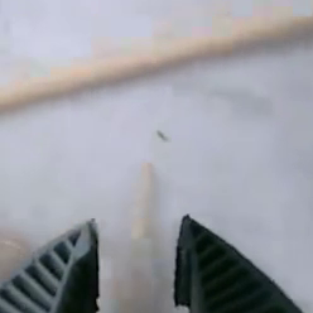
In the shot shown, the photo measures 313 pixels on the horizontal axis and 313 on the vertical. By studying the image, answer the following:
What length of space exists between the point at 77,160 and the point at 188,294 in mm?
39

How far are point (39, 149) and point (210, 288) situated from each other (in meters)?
0.051

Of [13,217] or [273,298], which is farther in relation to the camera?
[13,217]

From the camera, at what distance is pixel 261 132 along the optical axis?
121mm

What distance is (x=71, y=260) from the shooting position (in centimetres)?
11.1

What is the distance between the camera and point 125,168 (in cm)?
12.8

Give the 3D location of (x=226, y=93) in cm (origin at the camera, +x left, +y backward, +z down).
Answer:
(-1.5, -12.0, -1.3)

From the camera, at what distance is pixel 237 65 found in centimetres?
11.7

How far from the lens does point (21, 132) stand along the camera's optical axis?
0.130 m

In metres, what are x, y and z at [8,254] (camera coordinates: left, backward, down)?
(0.035, -0.135, 0.023)

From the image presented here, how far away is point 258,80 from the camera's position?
0.118 meters

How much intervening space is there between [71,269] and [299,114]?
0.056m

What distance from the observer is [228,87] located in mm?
119

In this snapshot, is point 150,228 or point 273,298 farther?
point 150,228

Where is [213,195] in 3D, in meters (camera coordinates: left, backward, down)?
(-0.013, -0.126, 0.008)

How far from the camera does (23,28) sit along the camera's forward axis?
0.123 metres

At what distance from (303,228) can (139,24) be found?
56 mm

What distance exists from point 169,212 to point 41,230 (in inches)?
1.25

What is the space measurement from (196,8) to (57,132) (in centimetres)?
4.1

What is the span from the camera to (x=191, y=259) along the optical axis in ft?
0.379

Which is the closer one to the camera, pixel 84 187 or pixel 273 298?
pixel 273 298
